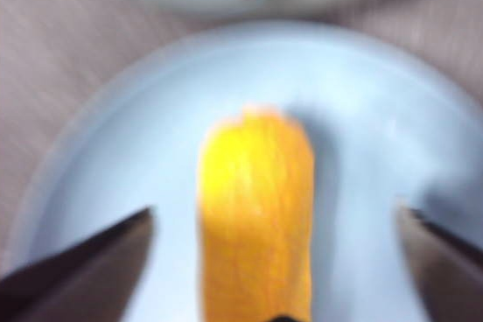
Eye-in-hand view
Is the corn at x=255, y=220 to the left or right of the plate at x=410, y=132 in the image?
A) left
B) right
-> A
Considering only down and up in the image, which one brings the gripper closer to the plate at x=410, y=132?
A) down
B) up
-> B
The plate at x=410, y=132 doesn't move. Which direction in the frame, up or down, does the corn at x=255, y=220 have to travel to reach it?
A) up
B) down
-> A
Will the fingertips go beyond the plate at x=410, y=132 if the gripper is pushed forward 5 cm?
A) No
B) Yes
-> B
